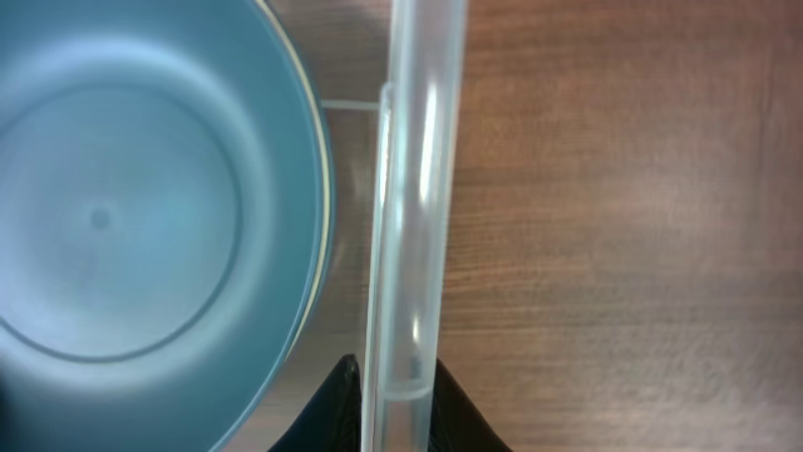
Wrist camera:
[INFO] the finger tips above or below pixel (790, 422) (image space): above
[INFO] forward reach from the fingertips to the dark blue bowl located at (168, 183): 0.106 m
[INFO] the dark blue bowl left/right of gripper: left
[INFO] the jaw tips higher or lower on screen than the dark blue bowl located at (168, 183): lower
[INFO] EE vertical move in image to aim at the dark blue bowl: up
